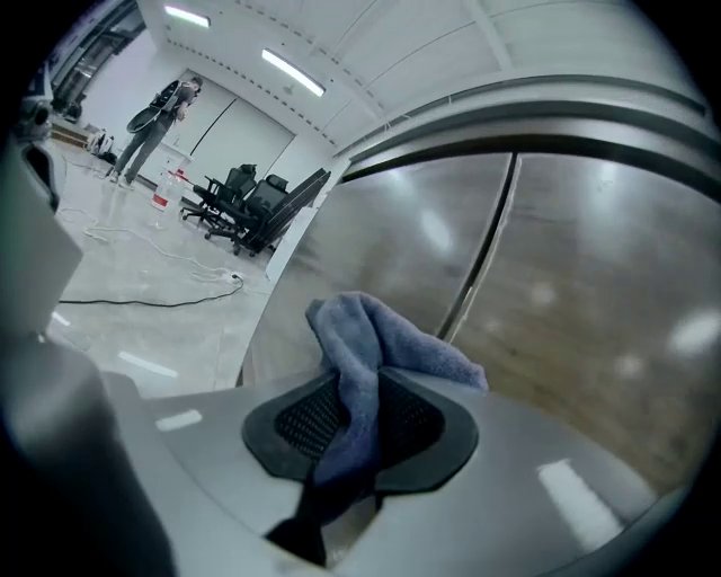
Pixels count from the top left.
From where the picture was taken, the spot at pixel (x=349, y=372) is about 0.093 meters away.
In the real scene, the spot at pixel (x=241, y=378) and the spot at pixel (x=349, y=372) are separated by 0.495 meters, point to point.
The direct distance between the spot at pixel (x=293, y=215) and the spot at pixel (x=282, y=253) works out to 1.088 meters.
